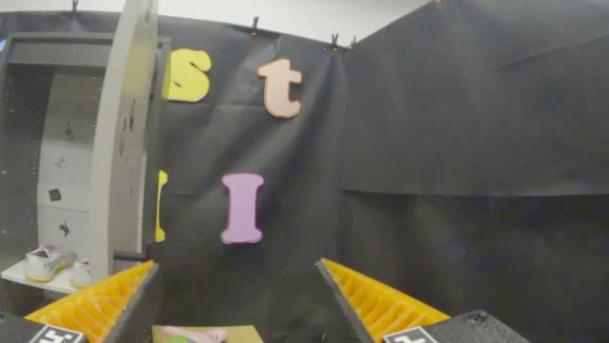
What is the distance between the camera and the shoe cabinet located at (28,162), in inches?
22.0 in.
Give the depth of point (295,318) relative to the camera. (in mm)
1152 mm.
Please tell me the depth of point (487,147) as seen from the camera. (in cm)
63.8 cm.
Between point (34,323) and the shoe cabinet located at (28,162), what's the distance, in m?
0.820 m.
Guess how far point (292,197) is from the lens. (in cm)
113.4 cm.
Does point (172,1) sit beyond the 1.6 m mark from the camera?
No.
